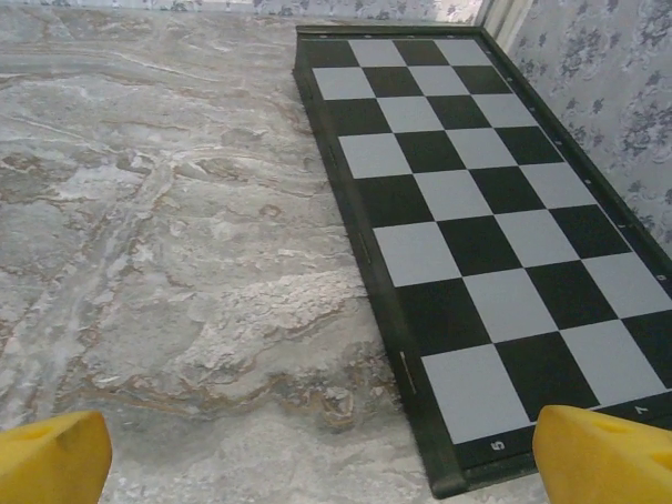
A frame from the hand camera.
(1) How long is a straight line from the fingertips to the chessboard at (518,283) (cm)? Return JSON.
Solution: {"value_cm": 18.4}
